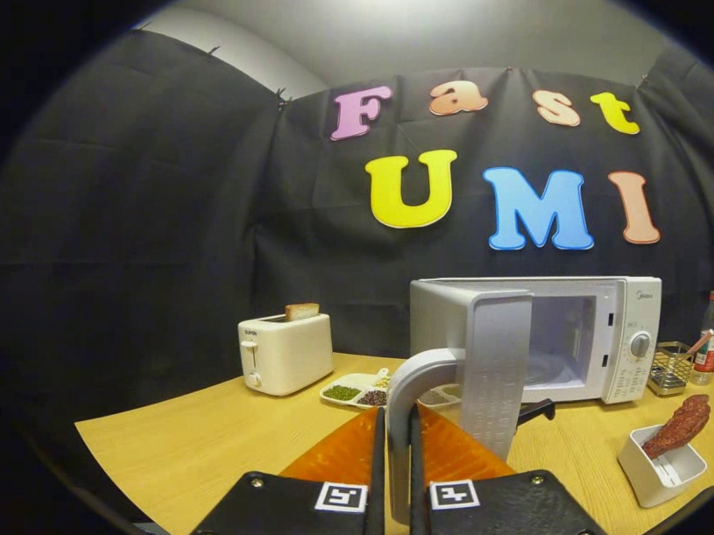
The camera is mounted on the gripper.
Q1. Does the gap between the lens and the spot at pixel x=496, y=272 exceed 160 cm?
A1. No.

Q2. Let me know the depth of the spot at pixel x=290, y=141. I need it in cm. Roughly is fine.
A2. About 114 cm.

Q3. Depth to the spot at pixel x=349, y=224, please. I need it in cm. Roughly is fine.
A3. About 98 cm.

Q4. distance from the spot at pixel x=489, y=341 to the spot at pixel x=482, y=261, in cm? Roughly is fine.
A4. About 74 cm.

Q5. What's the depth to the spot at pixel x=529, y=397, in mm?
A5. About 338 mm.

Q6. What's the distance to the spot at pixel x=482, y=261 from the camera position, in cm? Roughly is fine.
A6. About 79 cm.

